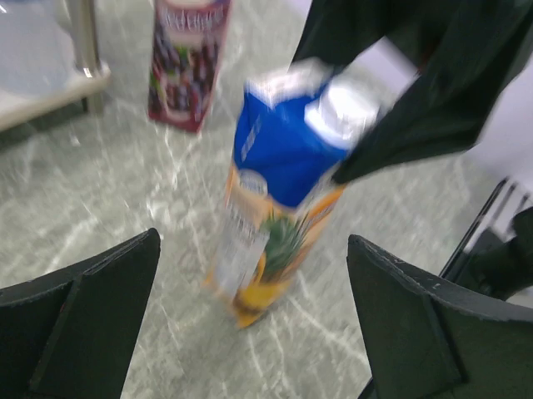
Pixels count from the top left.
**Question:** How far sideways must you move the gripper to be aligned with the yellow pineapple juice carton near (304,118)? No need to be exact. Answer in a sentence.
**Answer:** Laterally, the yellow pineapple juice carton lies away from the gripper tips by 1 in right.

**Question:** Going 4 in along the direction the fingers point: short of the silver shelf leg still?
**Answer:** yep

**Question:** I need the approach-axis distance from the fingertips to the yellow pineapple juice carton. No need to be exact. Answer in a sentence.
**Answer:** The axial distance from the jaws to the yellow pineapple juice carton is 2 in.

**Question:** Which way, and how far, should the hand shift sideways to be centered on the silver shelf leg? No need to be exact. Answer in a sentence.
**Answer:** The lateral offset of the silver shelf leg from the gripper fingertips is 7 in left.

